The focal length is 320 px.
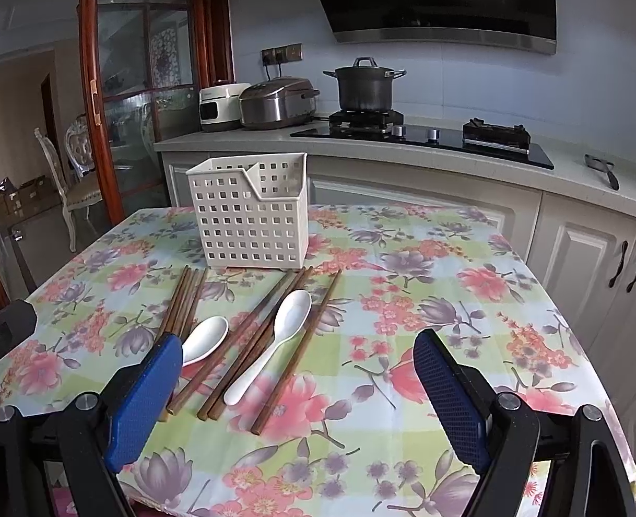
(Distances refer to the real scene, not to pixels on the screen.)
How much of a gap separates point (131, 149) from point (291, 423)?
161.5 cm

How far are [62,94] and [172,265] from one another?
5.046m

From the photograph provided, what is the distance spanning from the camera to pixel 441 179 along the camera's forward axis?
74.7cm

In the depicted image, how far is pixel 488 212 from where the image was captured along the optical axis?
2.350ft

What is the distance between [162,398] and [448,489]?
21.0 cm

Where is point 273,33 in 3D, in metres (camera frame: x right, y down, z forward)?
(-0.212, -1.163, 1.366)

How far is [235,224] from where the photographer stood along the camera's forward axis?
416mm

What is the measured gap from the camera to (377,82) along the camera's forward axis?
3.086 ft

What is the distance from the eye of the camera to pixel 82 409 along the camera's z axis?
61mm

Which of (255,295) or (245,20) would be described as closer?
(255,295)

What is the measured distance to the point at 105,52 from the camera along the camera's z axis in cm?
105.0

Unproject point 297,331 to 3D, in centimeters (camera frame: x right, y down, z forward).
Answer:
(-2.2, 7.8, 34.0)

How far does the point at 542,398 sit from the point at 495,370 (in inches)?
2.40

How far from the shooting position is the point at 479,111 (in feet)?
3.525

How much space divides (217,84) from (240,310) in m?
1.370

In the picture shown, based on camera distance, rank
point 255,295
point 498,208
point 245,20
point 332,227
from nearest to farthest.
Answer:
point 255,295 < point 332,227 < point 498,208 < point 245,20

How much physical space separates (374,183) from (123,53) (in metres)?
1.390

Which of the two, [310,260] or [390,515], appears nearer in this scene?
[390,515]

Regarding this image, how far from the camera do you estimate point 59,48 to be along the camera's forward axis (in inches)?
110.09

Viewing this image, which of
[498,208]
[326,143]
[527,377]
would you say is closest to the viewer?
[527,377]

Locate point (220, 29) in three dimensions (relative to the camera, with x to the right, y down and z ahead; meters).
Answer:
(-0.545, -1.320, 1.453)

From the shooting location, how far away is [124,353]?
0.991ft

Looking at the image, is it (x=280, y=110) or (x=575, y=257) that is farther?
(x=280, y=110)
